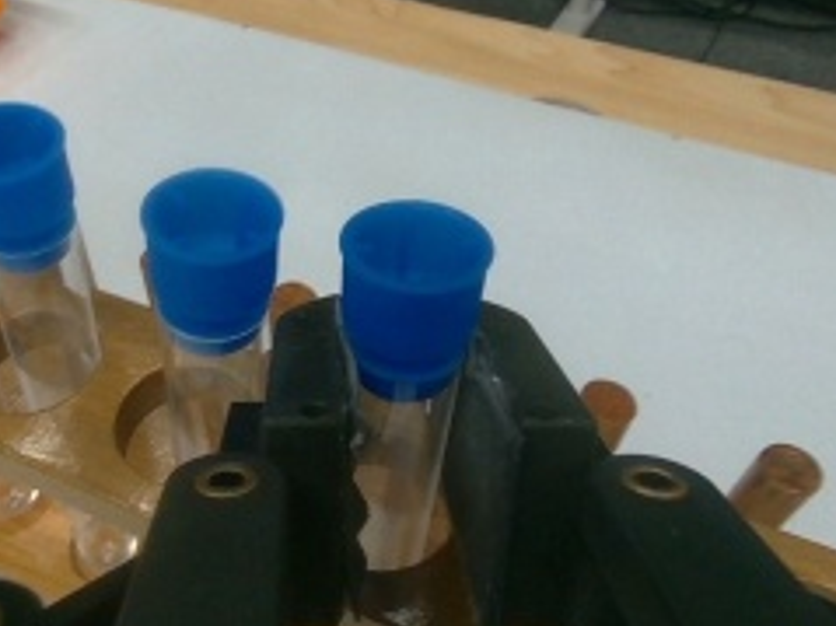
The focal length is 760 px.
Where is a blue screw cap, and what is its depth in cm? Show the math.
Pixel: (418, 246)
Edges: (416, 201), (416, 396)
Size in the image = 396 - 201 = 195 px
Real size: about 2.0 cm
Depth = focal length * real size / size in the image = 760 * 2.0 / 195 = 7.8 cm
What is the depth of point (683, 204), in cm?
27.6
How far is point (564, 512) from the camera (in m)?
0.075
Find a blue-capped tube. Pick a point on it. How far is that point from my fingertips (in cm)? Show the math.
Where the fingertips would meet: at (380, 369), depth: about 11.2 cm
Blue-capped tube: at (211, 211), depth: about 8.9 cm
Forward = object depth - fingertip depth = 8.9 - 11.2 = -2.3 cm
Right of the fingertips: about -2.1 cm
Down from the fingertips: about -2.0 cm
Straight-line distance = sqrt(forward^2 + right^2 + down^2) = sqrt((-2.3)^2 + (-2.1)^2 + (-2.0)^2) = 3.7 cm
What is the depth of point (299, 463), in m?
0.073
